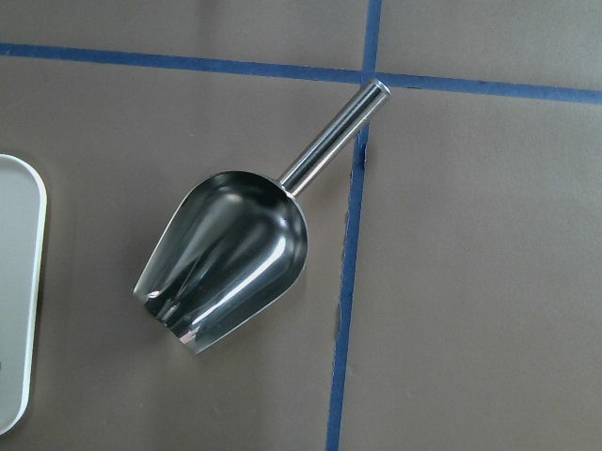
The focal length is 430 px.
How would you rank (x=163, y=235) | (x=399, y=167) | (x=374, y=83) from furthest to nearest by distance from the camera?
(x=399, y=167) → (x=163, y=235) → (x=374, y=83)

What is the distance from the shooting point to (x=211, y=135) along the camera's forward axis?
13.51 inches

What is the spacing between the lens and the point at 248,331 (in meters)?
0.34

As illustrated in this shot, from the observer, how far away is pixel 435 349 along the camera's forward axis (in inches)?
13.31

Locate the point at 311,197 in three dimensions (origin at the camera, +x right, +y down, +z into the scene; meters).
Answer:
(0.008, -0.021, 0.341)

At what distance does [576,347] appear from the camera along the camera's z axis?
1.099 feet

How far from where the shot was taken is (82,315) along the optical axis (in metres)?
0.35

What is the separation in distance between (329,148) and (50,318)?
26.0 cm

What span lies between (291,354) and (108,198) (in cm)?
19.0

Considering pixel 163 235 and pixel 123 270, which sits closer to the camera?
pixel 163 235

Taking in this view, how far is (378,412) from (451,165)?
7.92 inches

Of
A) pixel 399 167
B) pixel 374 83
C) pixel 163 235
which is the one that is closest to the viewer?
pixel 374 83

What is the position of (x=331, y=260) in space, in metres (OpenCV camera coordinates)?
(0.023, 0.029, 0.340)

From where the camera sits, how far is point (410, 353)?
0.34 meters

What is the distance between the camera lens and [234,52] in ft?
1.12

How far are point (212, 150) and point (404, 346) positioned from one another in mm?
215

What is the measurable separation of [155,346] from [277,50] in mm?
253

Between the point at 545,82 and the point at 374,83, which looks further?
the point at 545,82

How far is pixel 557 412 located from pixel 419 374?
11.1 centimetres

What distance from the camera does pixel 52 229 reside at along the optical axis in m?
0.35

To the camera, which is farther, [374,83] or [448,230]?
[448,230]

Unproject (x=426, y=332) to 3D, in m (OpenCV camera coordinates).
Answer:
(0.097, 0.084, 0.338)

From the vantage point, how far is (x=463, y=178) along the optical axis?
0.34 m
